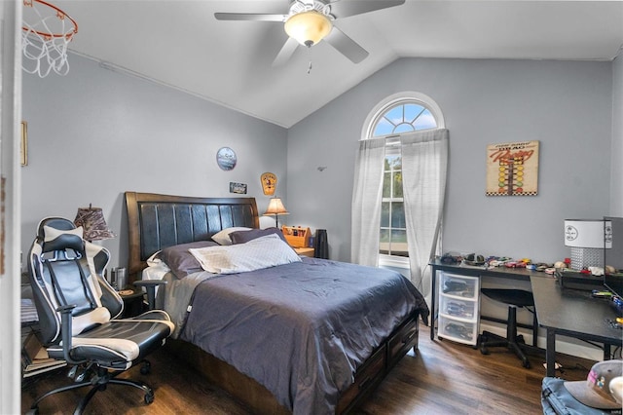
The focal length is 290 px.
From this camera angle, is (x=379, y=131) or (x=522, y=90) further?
(x=379, y=131)

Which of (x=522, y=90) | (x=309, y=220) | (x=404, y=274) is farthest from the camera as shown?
(x=309, y=220)

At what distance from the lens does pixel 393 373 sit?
2.37 metres

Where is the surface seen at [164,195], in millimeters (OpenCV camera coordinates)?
(-1632, -136, 3188)

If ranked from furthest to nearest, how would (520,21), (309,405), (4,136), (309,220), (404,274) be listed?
1. (309,220)
2. (404,274)
3. (520,21)
4. (309,405)
5. (4,136)

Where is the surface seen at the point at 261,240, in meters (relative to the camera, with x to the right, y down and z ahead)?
(-0.54, 0.35, 3.09)

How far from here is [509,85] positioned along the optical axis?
302 centimetres

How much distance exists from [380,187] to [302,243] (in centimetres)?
137

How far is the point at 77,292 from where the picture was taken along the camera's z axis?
208 centimetres

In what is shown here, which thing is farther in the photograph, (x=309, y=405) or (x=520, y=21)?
(x=520, y=21)

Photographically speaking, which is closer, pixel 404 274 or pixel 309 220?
pixel 404 274

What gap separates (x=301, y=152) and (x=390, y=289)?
9.53 feet

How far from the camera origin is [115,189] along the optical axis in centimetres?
284

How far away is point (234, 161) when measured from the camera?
3951 mm

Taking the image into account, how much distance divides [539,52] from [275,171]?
3451mm

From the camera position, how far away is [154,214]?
119 inches

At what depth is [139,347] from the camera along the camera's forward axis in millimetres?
1796

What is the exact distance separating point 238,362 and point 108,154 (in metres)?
2.35

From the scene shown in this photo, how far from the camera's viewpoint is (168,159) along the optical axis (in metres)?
3.26

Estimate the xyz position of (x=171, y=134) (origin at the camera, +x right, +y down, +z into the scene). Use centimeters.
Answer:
(-160, -83, 328)

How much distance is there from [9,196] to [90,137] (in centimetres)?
290

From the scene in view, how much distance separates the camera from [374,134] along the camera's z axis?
4.00m

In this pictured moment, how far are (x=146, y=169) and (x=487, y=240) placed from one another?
3.78m
